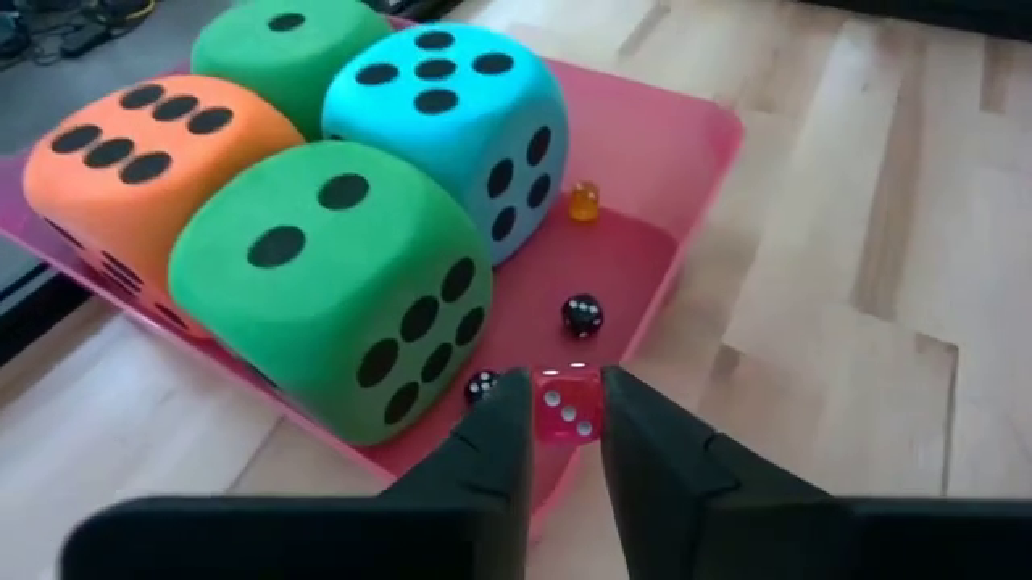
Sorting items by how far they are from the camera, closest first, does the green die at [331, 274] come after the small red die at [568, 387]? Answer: yes
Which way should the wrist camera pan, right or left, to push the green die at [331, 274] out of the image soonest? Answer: right
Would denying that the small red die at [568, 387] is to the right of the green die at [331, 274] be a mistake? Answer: yes
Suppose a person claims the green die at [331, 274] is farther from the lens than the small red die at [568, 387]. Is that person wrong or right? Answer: right
